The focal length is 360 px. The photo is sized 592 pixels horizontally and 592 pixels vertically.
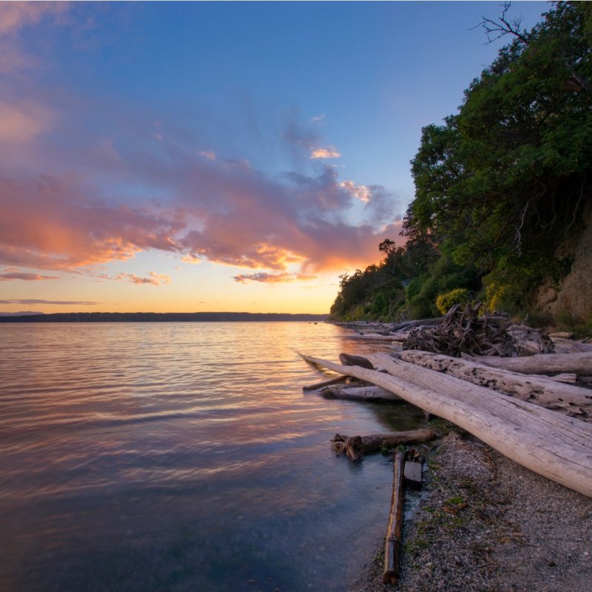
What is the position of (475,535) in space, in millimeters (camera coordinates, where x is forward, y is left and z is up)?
(3271, -1633, -2178)

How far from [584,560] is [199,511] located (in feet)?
11.6

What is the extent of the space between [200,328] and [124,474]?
243 feet

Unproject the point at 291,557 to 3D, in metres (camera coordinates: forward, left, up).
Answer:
(3.21, 0.04, -2.33)

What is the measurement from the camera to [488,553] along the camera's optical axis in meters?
2.99

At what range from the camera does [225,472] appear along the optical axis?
16.6ft

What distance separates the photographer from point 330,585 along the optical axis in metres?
2.85

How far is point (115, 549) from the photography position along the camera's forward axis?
131 inches

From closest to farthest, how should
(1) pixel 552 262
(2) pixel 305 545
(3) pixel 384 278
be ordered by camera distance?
(2) pixel 305 545, (1) pixel 552 262, (3) pixel 384 278

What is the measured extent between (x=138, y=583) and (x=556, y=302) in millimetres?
20394

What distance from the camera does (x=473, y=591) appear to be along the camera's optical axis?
255 centimetres

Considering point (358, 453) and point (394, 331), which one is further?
point (394, 331)

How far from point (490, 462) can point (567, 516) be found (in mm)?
1672

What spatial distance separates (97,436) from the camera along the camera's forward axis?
6703mm

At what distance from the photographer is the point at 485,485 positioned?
4.41m

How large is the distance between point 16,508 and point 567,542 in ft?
18.3

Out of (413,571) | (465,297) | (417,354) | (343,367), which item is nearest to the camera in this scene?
(413,571)

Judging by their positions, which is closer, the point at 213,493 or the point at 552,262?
the point at 213,493

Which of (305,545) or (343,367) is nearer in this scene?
(305,545)

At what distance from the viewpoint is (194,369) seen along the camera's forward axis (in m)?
15.6

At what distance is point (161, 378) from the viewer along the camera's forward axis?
43.6ft

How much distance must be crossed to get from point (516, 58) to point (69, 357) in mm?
28222

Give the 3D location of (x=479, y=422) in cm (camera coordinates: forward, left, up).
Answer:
(525, -269, -184)
